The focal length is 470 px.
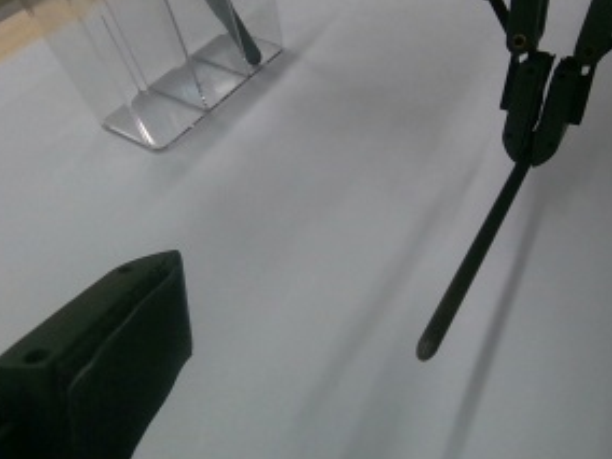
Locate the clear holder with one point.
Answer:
(169, 76)

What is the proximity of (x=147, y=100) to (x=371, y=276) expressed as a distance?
0.157 meters

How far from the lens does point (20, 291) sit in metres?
0.240

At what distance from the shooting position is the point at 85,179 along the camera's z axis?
0.932ft

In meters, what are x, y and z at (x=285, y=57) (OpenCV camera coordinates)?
(-0.013, -0.122, 0.337)

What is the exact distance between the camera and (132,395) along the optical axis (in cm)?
7.6

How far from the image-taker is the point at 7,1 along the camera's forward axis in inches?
54.77

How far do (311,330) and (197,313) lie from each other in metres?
0.054

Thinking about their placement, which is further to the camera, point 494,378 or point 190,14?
point 190,14

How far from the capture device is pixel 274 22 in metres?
0.323

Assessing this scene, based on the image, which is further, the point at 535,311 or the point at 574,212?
the point at 574,212

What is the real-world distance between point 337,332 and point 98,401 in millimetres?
144

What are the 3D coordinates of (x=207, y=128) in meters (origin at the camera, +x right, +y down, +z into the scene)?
(-0.060, -0.063, 0.300)

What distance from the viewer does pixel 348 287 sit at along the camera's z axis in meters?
0.216

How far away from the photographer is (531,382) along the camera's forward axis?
17.7 cm

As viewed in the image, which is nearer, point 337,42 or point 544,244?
point 544,244

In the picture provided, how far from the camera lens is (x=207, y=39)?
282 millimetres

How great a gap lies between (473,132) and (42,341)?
253 millimetres

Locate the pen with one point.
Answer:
(479,255)
